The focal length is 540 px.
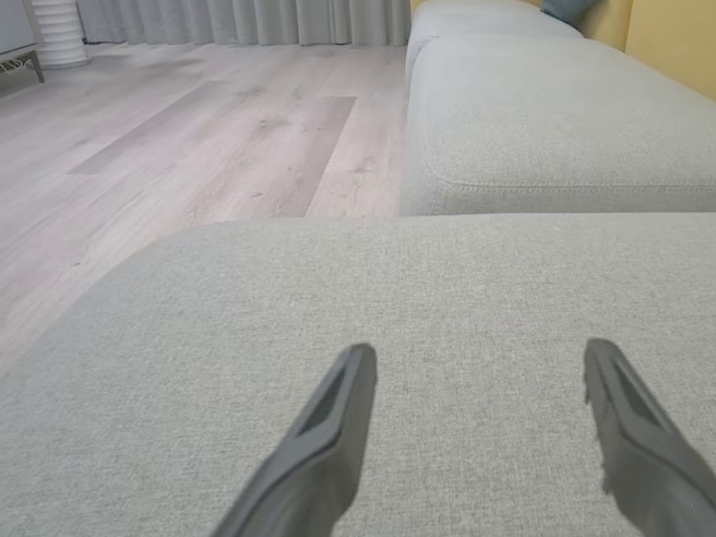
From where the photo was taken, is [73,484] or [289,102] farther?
[289,102]

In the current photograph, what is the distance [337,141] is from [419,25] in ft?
1.686

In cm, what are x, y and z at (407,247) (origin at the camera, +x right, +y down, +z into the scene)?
(3.9, -1.6, 41.7)

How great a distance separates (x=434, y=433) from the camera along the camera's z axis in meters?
0.244

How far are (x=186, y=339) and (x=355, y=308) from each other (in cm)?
10.0

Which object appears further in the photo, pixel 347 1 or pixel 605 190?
pixel 347 1

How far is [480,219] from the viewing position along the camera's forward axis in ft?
1.535

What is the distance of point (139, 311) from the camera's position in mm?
382

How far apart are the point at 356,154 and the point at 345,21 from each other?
2.218 m

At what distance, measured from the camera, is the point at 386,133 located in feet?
6.439

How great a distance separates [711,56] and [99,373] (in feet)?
3.823

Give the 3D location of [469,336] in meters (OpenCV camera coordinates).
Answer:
(0.064, 0.039, 0.300)

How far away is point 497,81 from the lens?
930 mm

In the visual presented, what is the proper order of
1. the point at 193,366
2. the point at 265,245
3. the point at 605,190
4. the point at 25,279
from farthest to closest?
the point at 25,279, the point at 605,190, the point at 265,245, the point at 193,366

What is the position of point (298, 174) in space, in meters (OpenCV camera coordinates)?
(-0.162, -0.271, 1.643)

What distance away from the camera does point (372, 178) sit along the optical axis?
1.586 m

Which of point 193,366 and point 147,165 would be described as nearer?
point 193,366

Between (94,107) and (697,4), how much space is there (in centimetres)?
222.5

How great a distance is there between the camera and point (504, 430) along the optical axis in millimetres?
239

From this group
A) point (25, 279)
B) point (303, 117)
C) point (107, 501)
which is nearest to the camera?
point (107, 501)

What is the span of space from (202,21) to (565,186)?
3658 millimetres

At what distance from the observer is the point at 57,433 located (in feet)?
0.953

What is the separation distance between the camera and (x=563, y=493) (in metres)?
0.206
